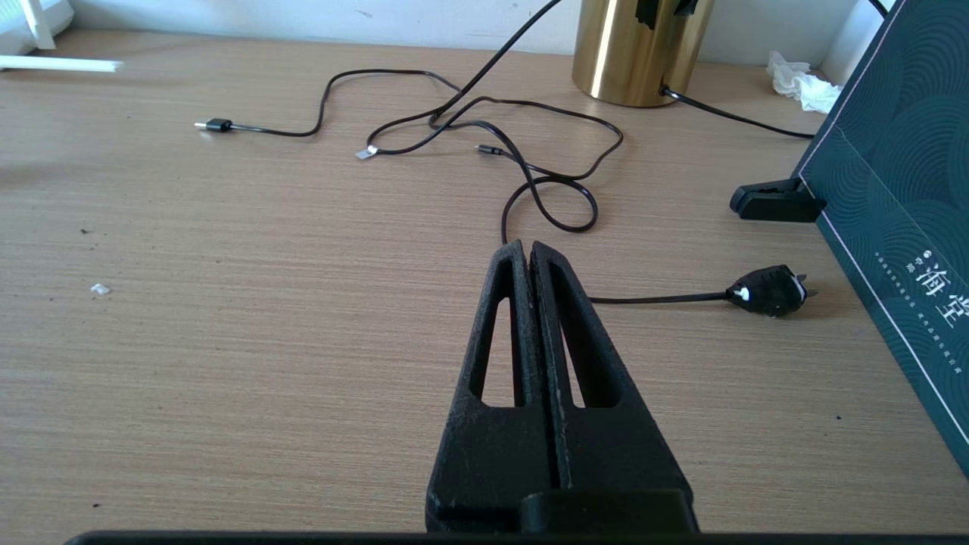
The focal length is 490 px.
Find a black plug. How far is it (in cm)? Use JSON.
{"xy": [768, 292], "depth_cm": 31.0}
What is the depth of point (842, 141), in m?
0.357
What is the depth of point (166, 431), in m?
0.250
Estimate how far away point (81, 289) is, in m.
0.312
